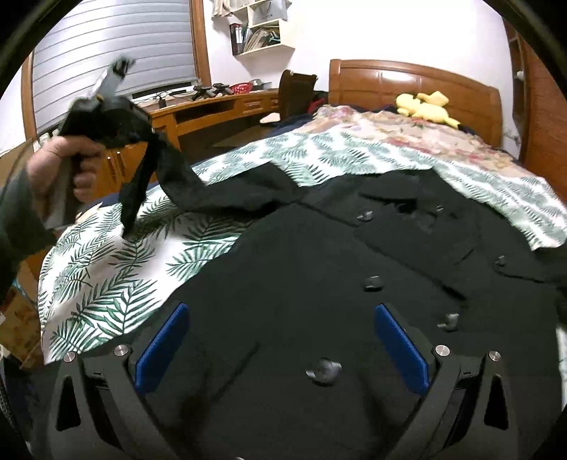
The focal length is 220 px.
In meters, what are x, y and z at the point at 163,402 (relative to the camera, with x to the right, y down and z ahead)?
(-0.105, 0.147, 0.135)

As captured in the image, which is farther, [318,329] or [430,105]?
[430,105]

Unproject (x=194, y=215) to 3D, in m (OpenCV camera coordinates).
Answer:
(-0.179, -0.051, 0.432)

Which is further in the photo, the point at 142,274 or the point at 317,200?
the point at 317,200

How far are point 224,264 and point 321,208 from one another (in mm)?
209

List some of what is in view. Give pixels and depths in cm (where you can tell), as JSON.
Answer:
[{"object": "yellow soft toy", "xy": [425, 104]}, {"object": "black coat", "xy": [301, 276], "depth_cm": 27.4}, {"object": "wooden headboard", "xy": [408, 81], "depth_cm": 110.1}, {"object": "bed", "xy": [106, 283], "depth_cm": 28.1}]

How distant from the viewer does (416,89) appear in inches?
43.03

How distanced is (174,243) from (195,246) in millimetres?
51

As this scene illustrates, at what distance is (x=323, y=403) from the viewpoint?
0.470 feet

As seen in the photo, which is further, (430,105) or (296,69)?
(296,69)

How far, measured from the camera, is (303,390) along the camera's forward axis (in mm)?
156

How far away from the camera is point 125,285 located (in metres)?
0.284

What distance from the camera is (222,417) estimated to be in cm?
13.4

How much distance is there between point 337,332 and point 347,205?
0.891 ft

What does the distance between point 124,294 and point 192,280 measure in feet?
0.414

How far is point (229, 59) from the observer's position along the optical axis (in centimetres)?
156.5

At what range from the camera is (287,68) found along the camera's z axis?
1558 millimetres

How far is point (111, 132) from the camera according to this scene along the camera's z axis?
22.1 centimetres
